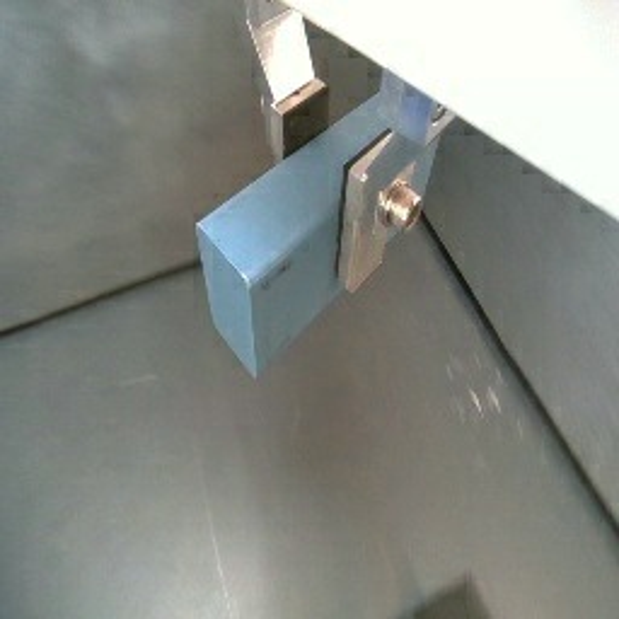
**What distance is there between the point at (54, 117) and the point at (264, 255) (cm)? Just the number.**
26.4

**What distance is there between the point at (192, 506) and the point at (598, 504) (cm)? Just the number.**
28.1

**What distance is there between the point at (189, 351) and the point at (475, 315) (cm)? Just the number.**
24.3

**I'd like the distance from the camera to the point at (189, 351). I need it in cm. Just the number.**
30.3

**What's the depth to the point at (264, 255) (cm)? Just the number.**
11.6

